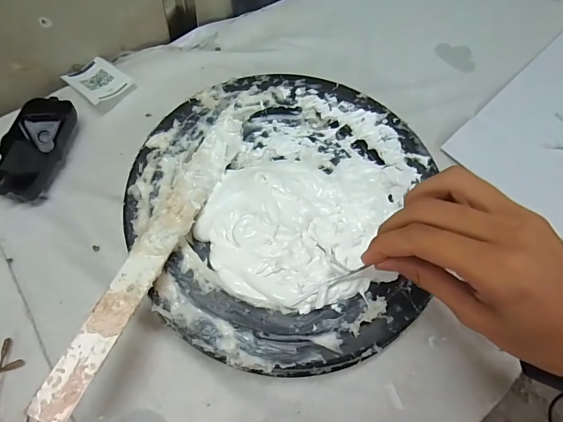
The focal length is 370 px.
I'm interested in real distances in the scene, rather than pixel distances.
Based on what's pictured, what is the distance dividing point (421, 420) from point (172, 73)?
1.354 feet

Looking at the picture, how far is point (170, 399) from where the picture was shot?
0.931ft

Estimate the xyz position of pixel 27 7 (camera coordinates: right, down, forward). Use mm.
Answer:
(-250, -200, 353)

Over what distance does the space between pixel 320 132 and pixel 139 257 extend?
0.209 meters

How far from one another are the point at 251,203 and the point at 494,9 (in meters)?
0.486

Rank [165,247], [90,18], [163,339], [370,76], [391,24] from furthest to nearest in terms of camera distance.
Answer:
[391,24]
[370,76]
[90,18]
[163,339]
[165,247]

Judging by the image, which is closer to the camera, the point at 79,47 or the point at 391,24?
the point at 79,47

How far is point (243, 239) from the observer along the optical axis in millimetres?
292

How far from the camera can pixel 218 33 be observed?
1.555 feet

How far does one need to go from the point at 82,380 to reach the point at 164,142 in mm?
201

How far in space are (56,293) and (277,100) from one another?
268mm

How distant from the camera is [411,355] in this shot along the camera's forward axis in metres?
0.309

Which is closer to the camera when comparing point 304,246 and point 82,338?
point 82,338

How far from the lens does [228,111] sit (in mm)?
354

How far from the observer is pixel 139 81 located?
0.405 meters

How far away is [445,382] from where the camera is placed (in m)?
0.301

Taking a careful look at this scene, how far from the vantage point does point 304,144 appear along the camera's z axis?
14.29 inches

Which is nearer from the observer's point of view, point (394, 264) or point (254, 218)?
point (394, 264)

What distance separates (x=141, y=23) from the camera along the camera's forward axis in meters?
0.432

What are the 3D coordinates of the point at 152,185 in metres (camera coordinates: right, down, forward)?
(-0.111, -0.022, 0.314)

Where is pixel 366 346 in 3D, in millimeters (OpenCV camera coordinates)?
(61, 98, 272)

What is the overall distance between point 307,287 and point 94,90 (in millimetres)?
312

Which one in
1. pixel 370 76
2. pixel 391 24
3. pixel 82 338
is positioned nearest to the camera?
pixel 82 338
